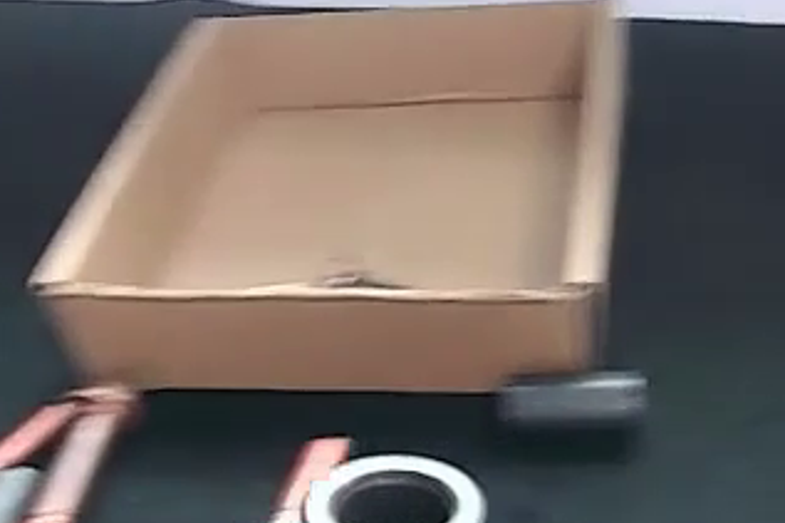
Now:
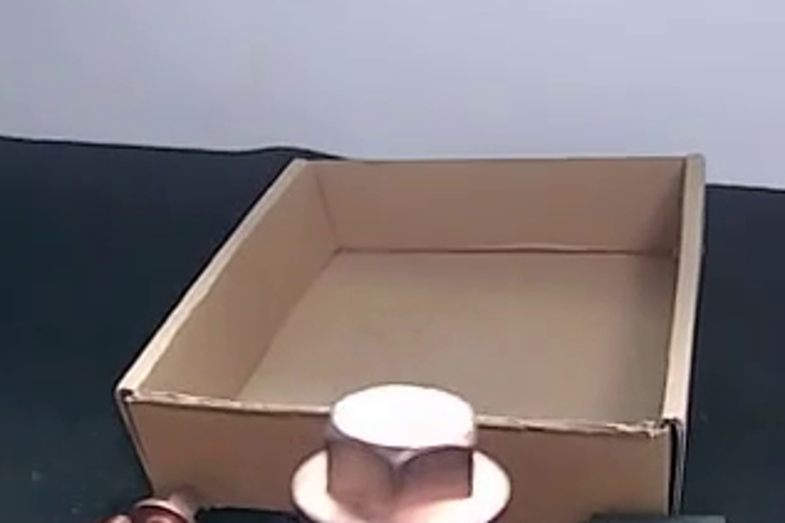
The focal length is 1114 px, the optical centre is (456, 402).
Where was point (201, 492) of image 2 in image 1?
[135, 376]
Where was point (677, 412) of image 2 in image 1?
[595, 274]
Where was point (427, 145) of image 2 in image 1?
out of view
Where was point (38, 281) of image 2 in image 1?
out of view
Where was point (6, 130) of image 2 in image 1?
out of view
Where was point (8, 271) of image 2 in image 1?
out of view
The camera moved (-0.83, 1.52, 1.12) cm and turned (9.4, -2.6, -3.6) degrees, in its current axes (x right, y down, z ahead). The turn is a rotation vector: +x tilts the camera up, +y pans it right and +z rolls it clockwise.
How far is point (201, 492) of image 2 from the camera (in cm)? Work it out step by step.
Same point in image 1: (135, 376)
Lens distortion: small
Corrected for the turn = (135, 376) rotated by (-9.4, 2.6, 3.6) degrees = (183, 540)
Shift in y = 540 − 492 = 48 px
Pixels from centre = 540 − 402 = 138 px
Depth = (focal length × move down − pixels from centre × move ahead) / shift = (1114 × 1.52 − 138 × 1.12) / 48 = (1693.28 − 154.56) / 48 = 1538.72 / 48 = 32.1 cm
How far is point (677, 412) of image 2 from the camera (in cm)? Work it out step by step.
Same point in image 1: (595, 274)
Lens distortion: small
Corrected for the turn = (595, 274) rotated by (-9.4, 2.6, 3.6) degrees = (648, 468)
Shift in y = 468 − 412 = 56 px
Pixels from centre = 468 − 402 = 66 px
Depth = (focal length × move down − pixels from centre × move ahead) / shift = (1114 × 1.52 − 66 × 1.12) / 56 = (1693.28 − 73.92) / 56 = 1619.36 / 56 = 28.9 cm
